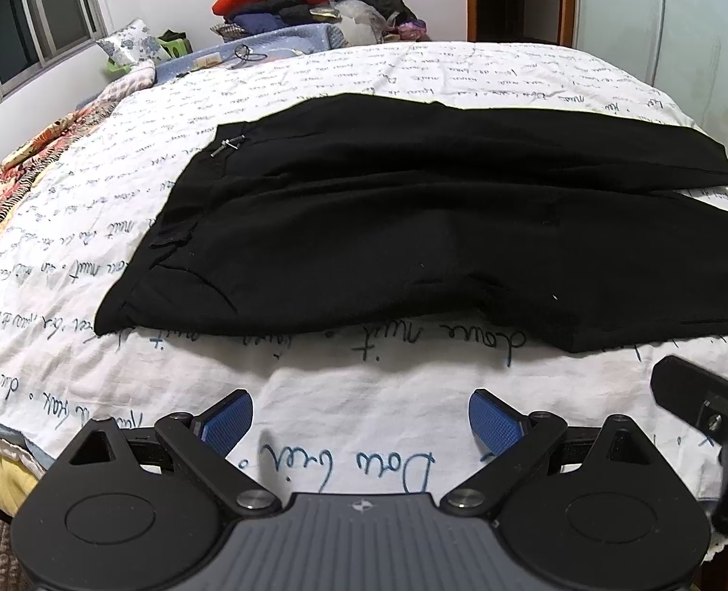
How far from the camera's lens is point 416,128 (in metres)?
0.321

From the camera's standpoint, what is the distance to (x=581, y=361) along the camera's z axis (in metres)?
0.168

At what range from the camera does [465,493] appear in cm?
5.9

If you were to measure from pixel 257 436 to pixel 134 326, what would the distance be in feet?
0.430

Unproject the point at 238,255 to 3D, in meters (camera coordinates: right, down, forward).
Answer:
(-0.087, -0.028, 0.238)

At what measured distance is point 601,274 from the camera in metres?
0.199

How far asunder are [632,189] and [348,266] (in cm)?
26.9

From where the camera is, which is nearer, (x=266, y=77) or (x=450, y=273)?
(x=450, y=273)

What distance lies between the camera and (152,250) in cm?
26.5

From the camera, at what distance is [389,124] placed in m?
0.332

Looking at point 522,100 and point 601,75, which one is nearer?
point 522,100

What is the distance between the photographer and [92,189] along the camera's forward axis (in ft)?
1.296

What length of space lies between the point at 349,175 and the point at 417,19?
2.550 metres

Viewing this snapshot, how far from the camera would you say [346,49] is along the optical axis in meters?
0.690

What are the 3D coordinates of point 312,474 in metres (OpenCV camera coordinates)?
(-0.023, 0.081, 0.148)

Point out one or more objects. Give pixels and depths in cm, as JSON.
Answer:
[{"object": "waistband", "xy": [144, 257], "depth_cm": 25.8}, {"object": "bed sheet", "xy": [364, 420], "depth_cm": 16.3}, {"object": "black pants", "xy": [412, 219], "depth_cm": 24.4}]

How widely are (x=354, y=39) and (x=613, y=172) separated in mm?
2223

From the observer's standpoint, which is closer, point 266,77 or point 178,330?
point 178,330
